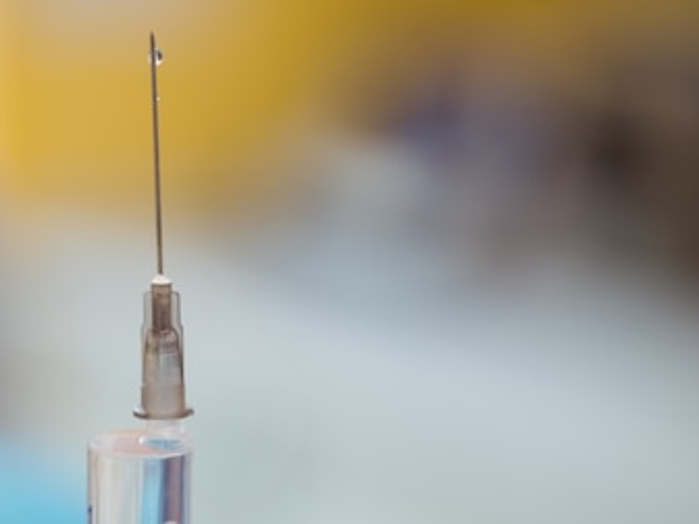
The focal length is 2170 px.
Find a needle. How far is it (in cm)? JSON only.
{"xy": [157, 146], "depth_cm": 28.3}
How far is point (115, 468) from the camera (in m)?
0.297
